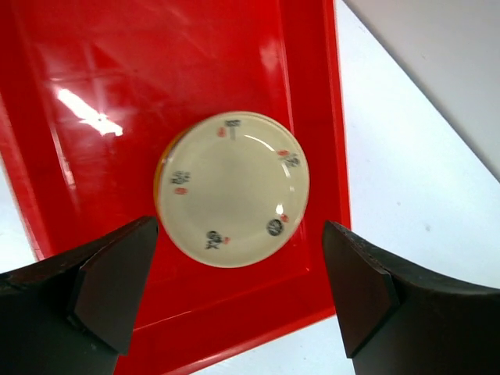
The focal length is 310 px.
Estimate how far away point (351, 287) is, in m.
0.105
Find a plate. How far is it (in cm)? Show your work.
Pixel: (231, 180)
Edges: (165, 229), (302, 151)
Size in the image = sqrt((302 - 165)**2 + (229 - 151)**2) = 158 px
Actual size ~ 15.6 cm
Distance = focal length * actual size / size in the image = 310 * 15.6 / 158 = 30.6 cm
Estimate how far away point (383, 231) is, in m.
0.457
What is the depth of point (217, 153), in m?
0.296
